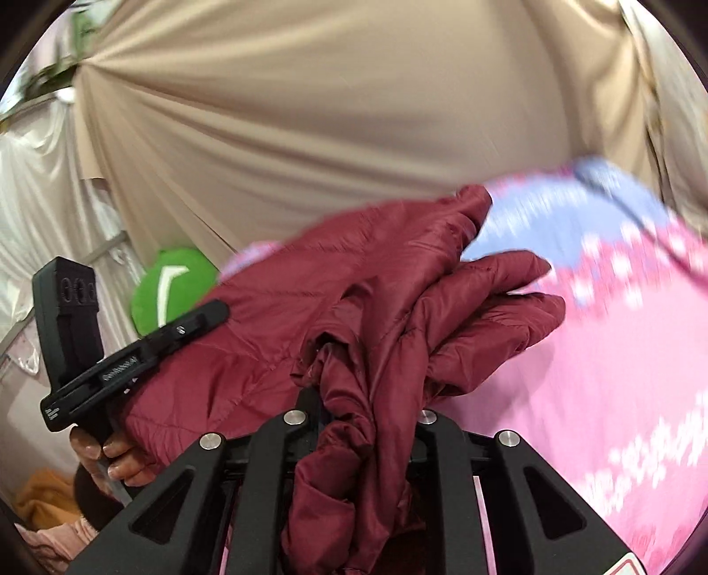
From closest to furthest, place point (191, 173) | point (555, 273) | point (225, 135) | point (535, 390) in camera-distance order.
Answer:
point (535, 390) < point (555, 273) < point (225, 135) < point (191, 173)

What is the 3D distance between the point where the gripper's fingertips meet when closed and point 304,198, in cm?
54.5

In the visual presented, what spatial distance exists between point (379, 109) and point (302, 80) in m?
0.156

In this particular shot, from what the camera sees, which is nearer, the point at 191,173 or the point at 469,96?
the point at 469,96

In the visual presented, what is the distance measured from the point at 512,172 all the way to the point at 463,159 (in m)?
0.126

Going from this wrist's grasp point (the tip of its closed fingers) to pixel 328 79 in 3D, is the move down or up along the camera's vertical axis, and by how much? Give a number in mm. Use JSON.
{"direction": "up", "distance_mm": 433}

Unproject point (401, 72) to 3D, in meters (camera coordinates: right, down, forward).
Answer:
(0.080, -0.406, 0.366)

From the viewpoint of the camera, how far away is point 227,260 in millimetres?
767

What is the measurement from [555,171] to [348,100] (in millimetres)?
488

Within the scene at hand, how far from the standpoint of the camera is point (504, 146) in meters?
0.453

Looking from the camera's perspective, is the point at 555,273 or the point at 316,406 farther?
the point at 555,273

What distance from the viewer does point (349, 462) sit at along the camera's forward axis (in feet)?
0.230

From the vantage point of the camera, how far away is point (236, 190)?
1.913 ft

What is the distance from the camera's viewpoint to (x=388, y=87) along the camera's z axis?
1.278 ft

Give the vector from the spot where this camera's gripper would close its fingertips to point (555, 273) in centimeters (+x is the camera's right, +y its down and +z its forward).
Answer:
(30.1, -7.2, 20.8)

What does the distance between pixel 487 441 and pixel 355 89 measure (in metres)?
0.537

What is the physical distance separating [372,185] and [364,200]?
0.040 m

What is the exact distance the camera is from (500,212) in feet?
1.543

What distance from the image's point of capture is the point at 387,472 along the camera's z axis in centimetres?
6.8

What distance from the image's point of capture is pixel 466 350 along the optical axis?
0.350ft

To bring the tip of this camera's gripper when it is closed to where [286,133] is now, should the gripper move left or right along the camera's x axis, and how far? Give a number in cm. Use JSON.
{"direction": "left", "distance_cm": 14.2}

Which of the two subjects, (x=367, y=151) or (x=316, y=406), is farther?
(x=367, y=151)

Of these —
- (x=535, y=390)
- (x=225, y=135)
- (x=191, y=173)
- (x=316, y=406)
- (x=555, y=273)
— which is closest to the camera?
(x=316, y=406)

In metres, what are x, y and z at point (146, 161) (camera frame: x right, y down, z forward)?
(-0.582, -0.373, 0.514)

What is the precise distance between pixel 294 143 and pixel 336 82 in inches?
6.06

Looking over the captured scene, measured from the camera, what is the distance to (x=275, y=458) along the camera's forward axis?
0.061 meters

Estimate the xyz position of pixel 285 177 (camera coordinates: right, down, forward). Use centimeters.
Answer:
(-15.9, -26.3, 54.5)
